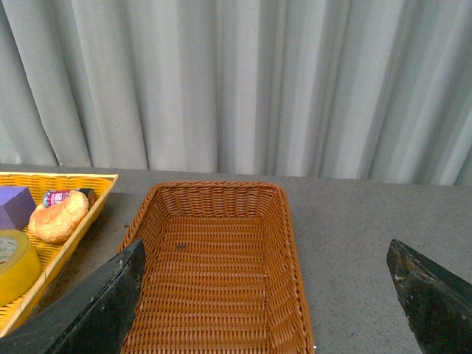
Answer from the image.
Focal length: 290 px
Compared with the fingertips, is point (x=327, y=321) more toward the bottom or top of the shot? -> Bottom.
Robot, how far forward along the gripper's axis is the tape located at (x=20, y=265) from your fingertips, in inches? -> 8.0 in.
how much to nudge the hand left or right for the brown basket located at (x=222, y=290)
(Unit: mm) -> Left: 28 mm.
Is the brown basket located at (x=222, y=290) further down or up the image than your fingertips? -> Down.
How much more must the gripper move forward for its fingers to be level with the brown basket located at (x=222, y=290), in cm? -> 19.4 cm.
